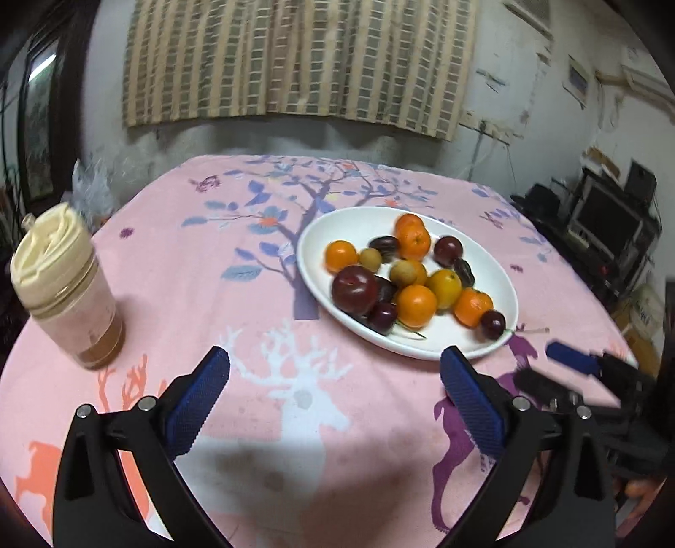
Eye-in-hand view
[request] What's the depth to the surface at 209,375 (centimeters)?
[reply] 8.8
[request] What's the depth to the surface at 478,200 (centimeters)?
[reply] 58.2
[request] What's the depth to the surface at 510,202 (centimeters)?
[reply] 116.0
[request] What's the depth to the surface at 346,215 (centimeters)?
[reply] 34.0
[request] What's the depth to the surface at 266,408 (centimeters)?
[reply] 16.3
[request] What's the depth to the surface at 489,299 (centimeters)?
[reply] 22.9
